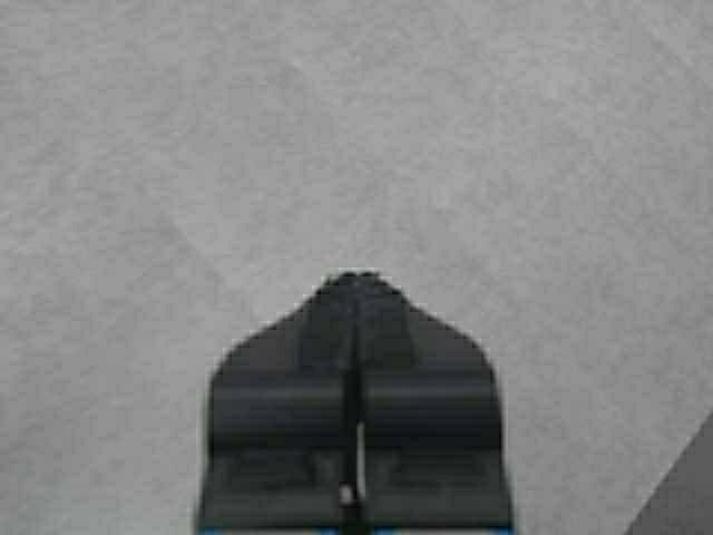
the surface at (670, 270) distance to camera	1241 mm
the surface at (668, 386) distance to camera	1171 mm
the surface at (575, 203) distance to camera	1230 mm
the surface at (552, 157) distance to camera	1247 mm
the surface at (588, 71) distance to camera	1331 mm
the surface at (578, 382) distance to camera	1136 mm
